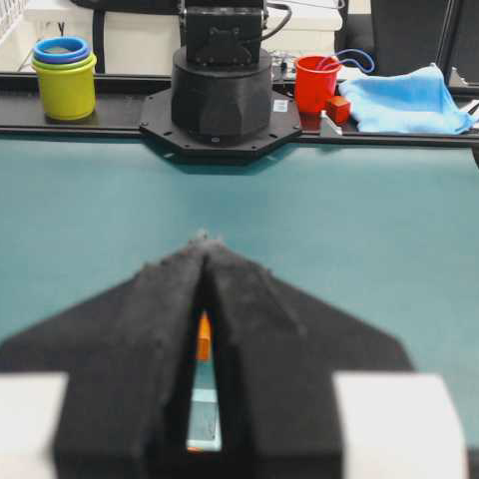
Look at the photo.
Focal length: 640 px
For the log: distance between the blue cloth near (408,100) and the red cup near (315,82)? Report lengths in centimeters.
The distance separating the blue cloth near (408,100) and the red cup near (315,82) is roughly 14.7 cm.

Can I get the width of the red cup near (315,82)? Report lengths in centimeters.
From the image, the width of the red cup near (315,82) is estimated at 5.6 cm.

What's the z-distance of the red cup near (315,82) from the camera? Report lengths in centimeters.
From the viewpoint of this photo, the red cup near (315,82) is 87.4 cm away.

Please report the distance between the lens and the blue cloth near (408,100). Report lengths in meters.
From the viewpoint of this photo, the blue cloth near (408,100) is 0.911 m away.

